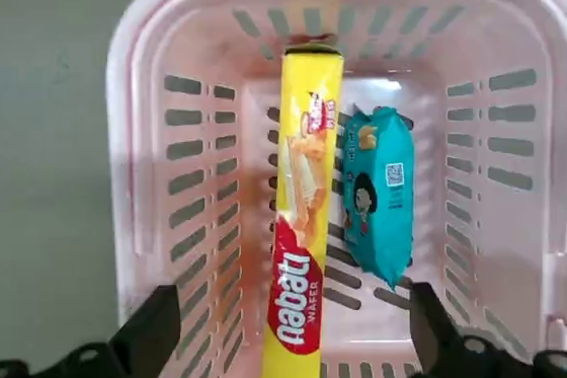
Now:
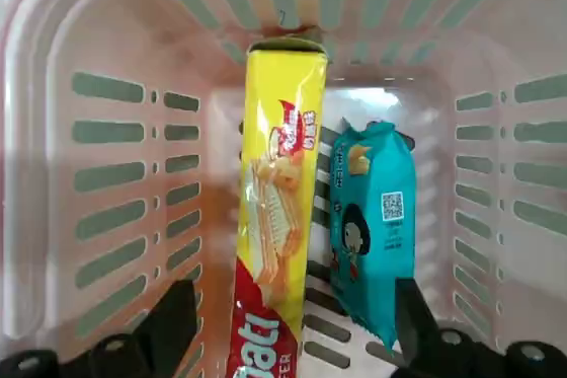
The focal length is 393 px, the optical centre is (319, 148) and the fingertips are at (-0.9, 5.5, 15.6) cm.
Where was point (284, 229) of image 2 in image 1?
[312, 188]
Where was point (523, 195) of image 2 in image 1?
[494, 161]
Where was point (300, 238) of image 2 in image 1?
[324, 195]
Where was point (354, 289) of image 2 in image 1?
[364, 241]
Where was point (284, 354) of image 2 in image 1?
[313, 281]
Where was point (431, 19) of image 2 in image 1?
[422, 28]
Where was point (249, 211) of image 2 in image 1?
[286, 175]
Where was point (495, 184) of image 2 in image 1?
[475, 155]
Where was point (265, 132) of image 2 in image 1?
[297, 115]
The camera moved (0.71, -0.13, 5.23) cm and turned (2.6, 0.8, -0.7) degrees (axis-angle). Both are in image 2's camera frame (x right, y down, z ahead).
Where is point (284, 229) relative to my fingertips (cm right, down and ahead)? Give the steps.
In image 1: (312, 188)
Lens distortion: small
Without the rotation = (312, 188) rotated by (-2.6, -0.8, 0.7) degrees = (306, 206)
Parallax in y = 206 - 229 = -23 px
Pixels from centre = 206 - 148 = 58 px
Depth = (focal length × move down - pixels from centre × move ahead) / parallax = (393 × (-0.13) - 58 × 5.23) / (-23) = (-51.09 - 303.34) / (-23) = -354.43 / (-23) = 15.4 cm
Right of the camera = (x - centre x) × depth / focal length = (284 - 319) × 15.4 / 393 = -1.4 cm
Down from the camera = (y - centre y) × depth / focal length = (229 - 148) × 15.4 / 393 = 3.2 cm
From the fingertips = (right, down, depth) - fingertips = (-1.4, 3.2, 15.4) - (-0.9, 5.5, 15.6) = (-0.5, -2.3, -0.2) cm
Between the fingers? no
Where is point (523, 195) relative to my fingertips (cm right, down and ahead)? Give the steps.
In image 1: (494, 161)
Lens distortion: small
Without the rotation = (494, 161) rotated by (-2.6, -0.8, 0.7) degrees = (488, 181)
Parallax in x = 488 - 523 = -35 px
Pixels from centre = 488 - 319 = 169 px
Depth = (focal length × move right - pixels from centre × move ahead) / parallax = (393 × 0.71 - 169 × 5.23) / (-35) = (279.03 - 883.87) / (-35) = -604.84 / (-35) = 17.3 cm
Right of the camera = (x - centre x) × depth / focal length = (523 - 319) × 17.3 / 393 = 9.0 cm
Down from the camera = (y - centre y) × depth / focal length = (195 - 148) × 17.3 / 393 = 2.1 cm
From the fingertips = (right, down, depth) - fingertips = (9.0, 2.1, 17.3) - (-0.9, 5.5, 15.6) = (9.9, -3.4, 1.7) cm
Between the fingers? no
